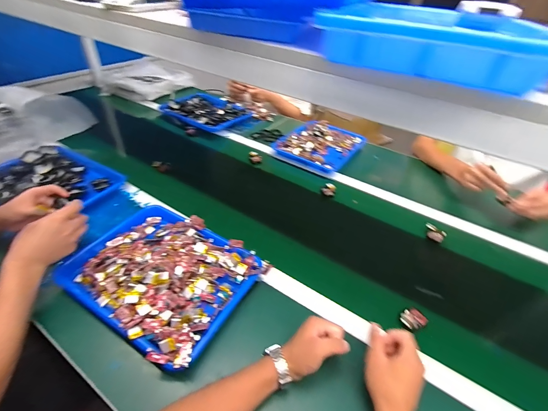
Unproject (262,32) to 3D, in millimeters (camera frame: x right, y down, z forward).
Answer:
(-18, -273, 437)

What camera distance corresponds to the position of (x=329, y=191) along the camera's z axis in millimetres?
796

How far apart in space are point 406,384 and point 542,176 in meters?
0.972

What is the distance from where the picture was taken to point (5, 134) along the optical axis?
0.750m

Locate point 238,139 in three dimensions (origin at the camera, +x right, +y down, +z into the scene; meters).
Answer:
(-0.128, -0.236, 0.993)

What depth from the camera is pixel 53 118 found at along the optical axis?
33.83 inches

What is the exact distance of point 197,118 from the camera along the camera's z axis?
1056mm

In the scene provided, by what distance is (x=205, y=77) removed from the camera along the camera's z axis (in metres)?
1.971

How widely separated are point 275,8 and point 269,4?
11 millimetres

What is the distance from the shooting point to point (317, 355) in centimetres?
39.6

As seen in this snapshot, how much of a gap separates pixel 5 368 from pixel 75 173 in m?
0.515

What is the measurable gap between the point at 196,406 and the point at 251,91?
107.8 centimetres

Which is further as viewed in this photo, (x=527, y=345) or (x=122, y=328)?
(x=527, y=345)

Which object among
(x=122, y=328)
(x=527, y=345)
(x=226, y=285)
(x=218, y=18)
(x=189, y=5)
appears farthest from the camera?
(x=527, y=345)

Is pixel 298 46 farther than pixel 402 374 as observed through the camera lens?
Yes

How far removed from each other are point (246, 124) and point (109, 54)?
0.771 m

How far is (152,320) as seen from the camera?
0.452 metres

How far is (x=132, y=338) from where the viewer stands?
432 millimetres

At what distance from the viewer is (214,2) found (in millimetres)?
376

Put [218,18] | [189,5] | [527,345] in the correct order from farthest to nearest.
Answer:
[527,345] > [218,18] > [189,5]

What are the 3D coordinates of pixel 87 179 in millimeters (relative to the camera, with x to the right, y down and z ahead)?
(-518, -71, 770)

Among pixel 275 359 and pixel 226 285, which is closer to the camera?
pixel 275 359

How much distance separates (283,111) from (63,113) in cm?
82.6
